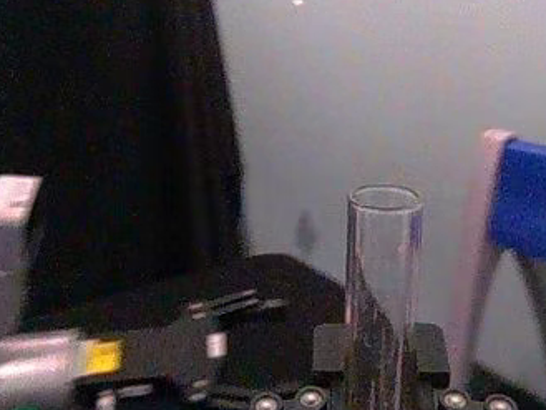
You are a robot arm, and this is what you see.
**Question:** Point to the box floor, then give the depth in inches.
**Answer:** no box floor in this image

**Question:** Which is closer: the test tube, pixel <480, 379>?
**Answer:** the test tube

